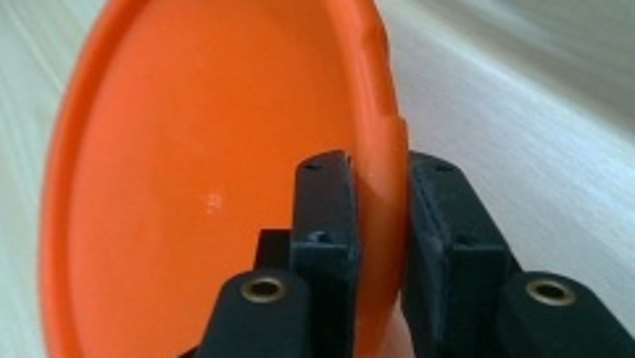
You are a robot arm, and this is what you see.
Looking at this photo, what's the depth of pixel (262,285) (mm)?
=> Its depth is about 73 millimeters.
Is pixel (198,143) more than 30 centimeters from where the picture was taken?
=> no
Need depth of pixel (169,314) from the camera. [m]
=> Maybe 0.166 meters.
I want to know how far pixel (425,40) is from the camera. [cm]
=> 19.0 centimeters.
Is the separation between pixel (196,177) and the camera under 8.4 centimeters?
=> no
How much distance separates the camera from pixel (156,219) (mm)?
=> Around 179 millimeters.
